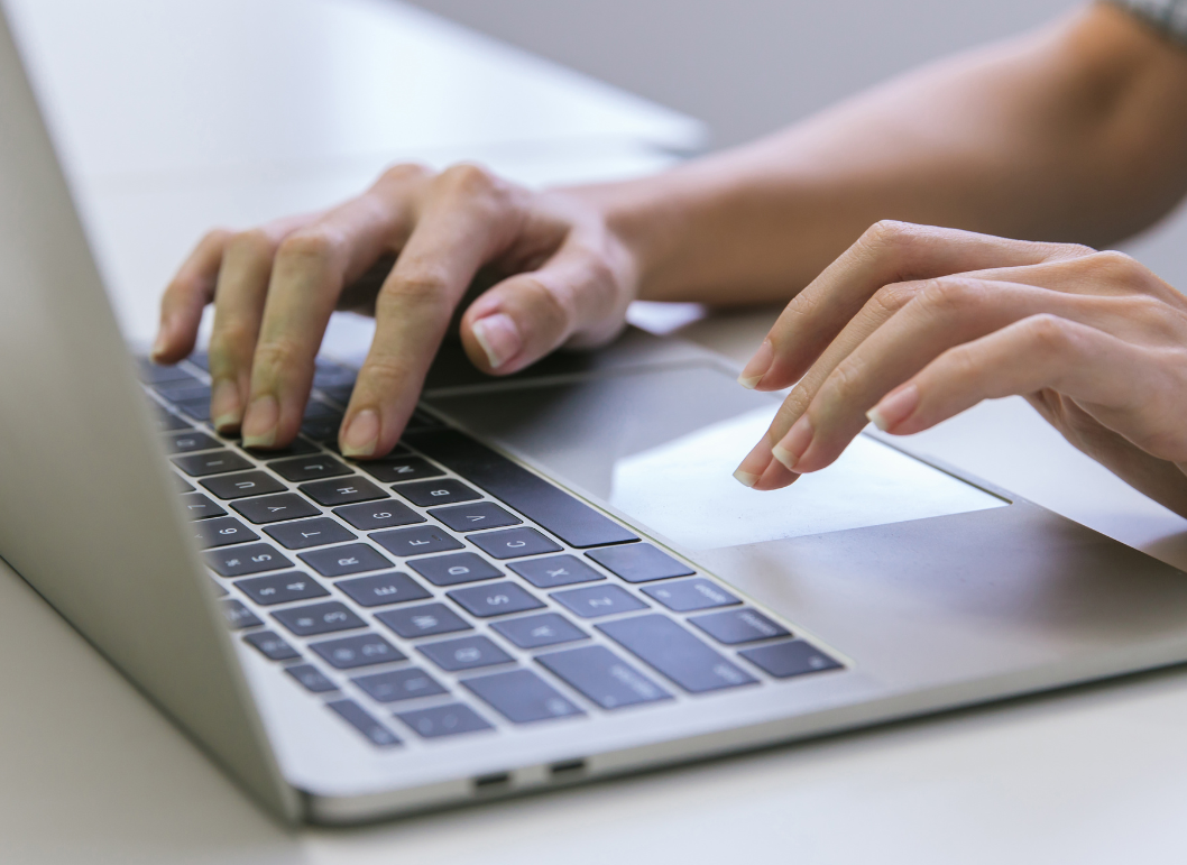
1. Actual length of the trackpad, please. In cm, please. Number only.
17.0
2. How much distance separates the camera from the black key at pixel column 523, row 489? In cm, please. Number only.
53.2
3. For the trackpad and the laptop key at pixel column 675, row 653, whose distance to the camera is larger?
trackpad
